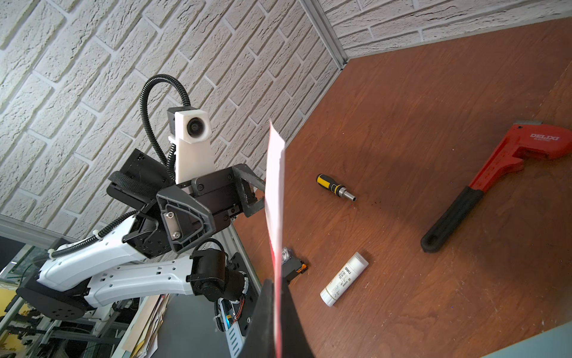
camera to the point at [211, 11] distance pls 58 cm
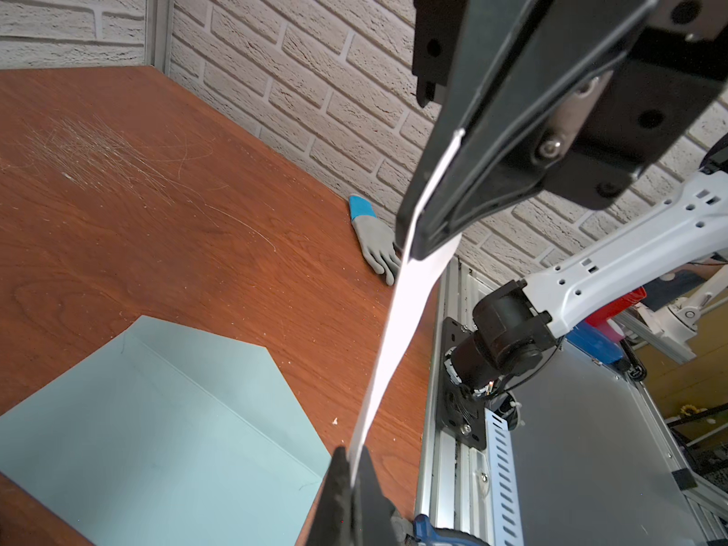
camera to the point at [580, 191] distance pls 13 cm
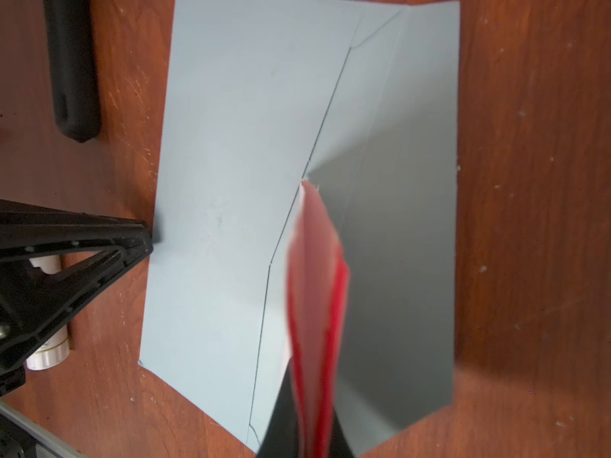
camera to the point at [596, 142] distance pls 8 cm
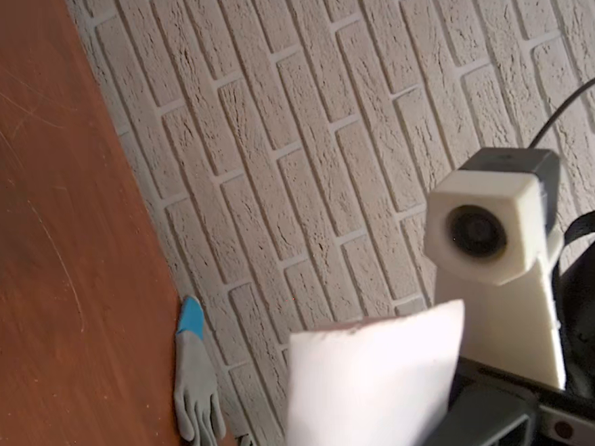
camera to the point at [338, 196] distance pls 68 cm
